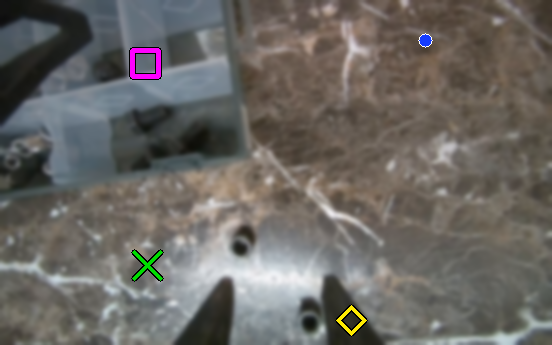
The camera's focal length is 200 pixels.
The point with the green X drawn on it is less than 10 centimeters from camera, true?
No.
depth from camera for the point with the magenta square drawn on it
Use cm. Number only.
16.5
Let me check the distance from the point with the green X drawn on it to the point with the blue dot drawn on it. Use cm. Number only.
33.5
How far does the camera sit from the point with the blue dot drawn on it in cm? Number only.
18.0
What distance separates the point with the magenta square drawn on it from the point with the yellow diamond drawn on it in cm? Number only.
20.8
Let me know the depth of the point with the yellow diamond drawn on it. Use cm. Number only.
6.7
